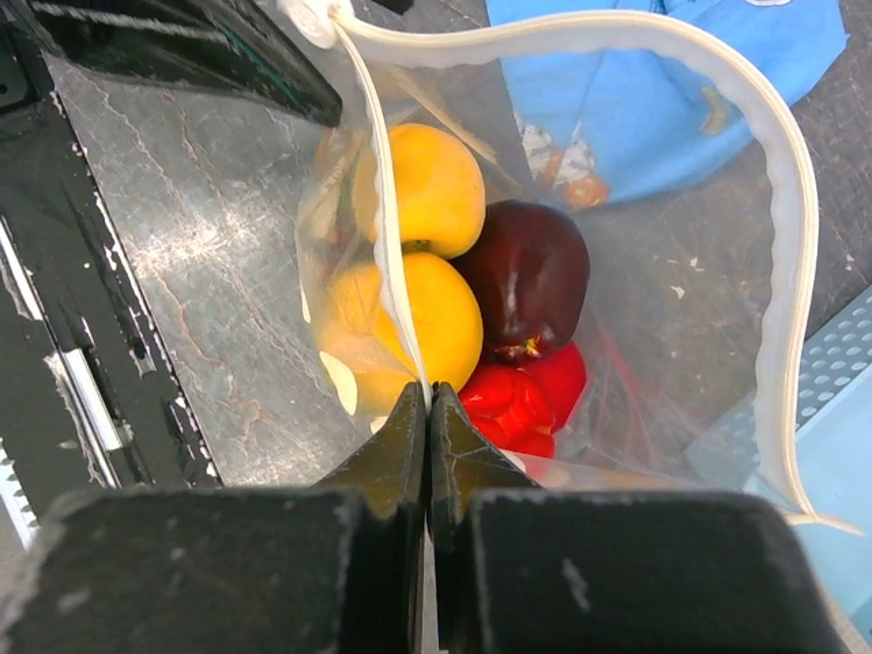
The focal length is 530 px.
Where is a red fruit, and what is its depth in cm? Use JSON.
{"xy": [525, 269], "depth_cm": 24.6}
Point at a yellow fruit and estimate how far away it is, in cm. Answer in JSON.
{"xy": [438, 173], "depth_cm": 22.1}
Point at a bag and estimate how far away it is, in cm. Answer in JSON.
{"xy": [703, 248], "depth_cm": 39.2}
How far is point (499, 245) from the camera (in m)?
0.25
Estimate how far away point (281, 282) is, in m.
0.36
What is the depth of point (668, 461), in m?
0.39
